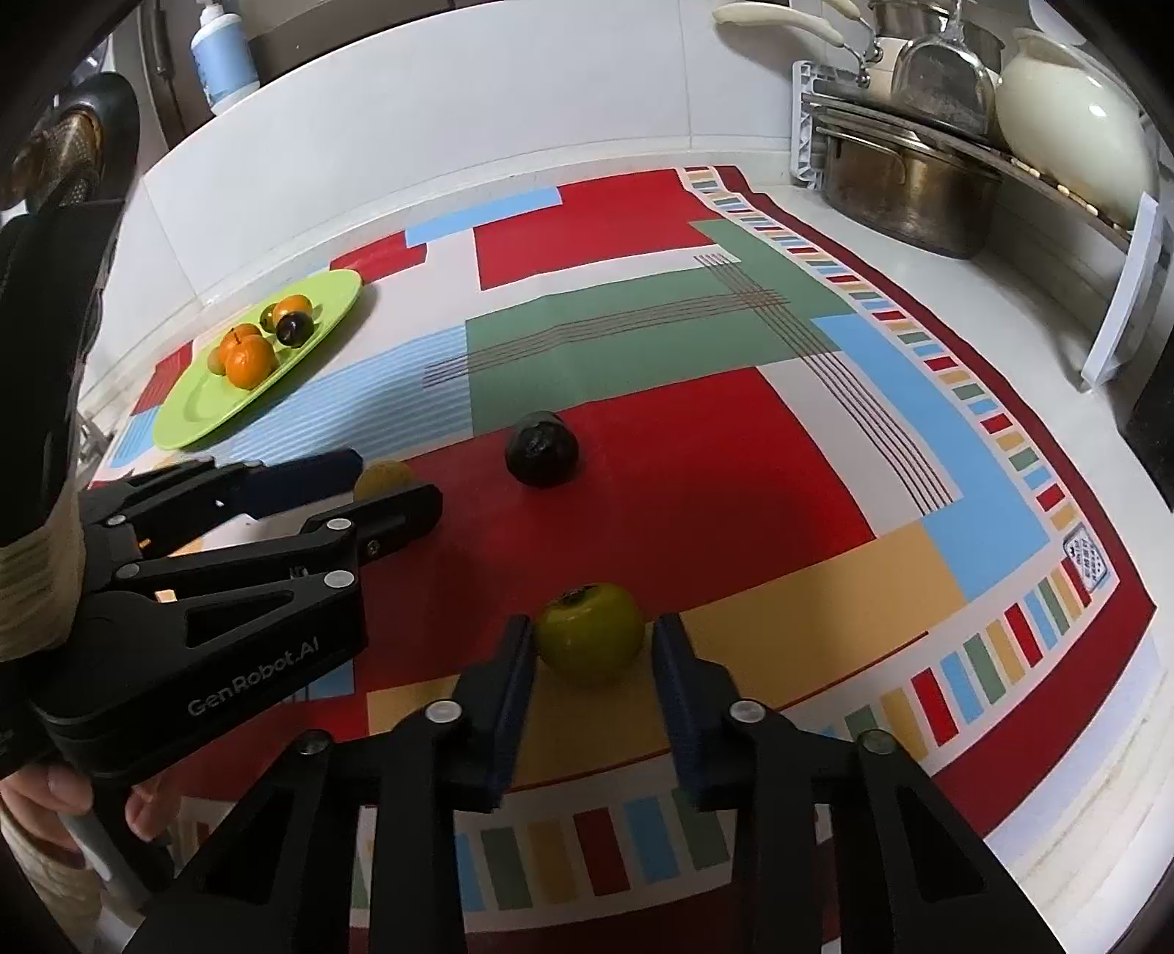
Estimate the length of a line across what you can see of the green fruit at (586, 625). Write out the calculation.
Actual span ≈ 2.6 cm
Edges: (575, 589), (606, 683)
Span in pixels = √((606 − 575)² + (683 − 589)²) = 99 px
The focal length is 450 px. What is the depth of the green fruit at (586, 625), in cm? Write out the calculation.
Depth = focal length × actual span ÷ span in pixels = 450 × 2.6 ÷ 99 = 11.8 cm
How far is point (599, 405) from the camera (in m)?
0.19
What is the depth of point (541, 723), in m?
0.12
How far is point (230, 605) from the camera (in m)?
0.07
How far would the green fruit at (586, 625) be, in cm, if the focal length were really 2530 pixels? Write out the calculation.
Depth = focal length × actual span ÷ span in pixels = 2530 × 2.6 ÷ 99 = 66.4 cm
